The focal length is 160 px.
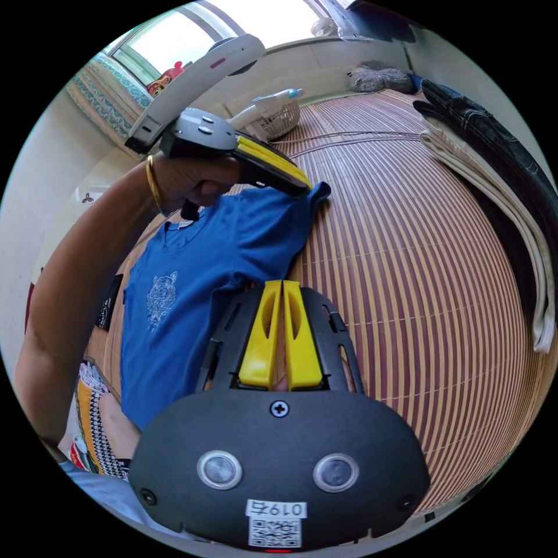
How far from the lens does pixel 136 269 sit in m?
0.683

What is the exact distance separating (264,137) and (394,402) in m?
1.120

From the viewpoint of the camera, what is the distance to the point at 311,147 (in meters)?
0.499

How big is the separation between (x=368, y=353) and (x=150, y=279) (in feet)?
2.663

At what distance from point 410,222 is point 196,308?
0.548 metres

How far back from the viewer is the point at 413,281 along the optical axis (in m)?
0.226

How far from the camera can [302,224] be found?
348 millimetres

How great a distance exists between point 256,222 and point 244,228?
0.037 metres

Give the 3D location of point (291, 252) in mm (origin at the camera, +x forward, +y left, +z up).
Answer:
(335, -21, 64)

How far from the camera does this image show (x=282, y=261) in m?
0.331

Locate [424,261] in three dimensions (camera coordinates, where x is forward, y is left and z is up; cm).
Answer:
(22.7, -25.7, 4.0)

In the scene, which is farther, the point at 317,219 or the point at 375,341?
the point at 317,219

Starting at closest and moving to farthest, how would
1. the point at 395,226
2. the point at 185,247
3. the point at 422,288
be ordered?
1. the point at 422,288
2. the point at 395,226
3. the point at 185,247

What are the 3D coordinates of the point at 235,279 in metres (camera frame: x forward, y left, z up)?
(0.343, 0.099, 0.007)

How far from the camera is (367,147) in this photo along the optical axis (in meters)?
0.391

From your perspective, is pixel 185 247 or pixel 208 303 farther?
pixel 185 247

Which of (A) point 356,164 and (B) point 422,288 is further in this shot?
(A) point 356,164

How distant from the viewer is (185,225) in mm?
600

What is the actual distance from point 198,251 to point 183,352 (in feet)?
1.027

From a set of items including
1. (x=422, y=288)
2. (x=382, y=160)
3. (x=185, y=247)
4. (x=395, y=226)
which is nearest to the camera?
(x=422, y=288)

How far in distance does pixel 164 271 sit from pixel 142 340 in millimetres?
293

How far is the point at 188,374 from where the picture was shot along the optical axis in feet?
1.129

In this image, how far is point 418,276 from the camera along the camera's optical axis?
0.224 m
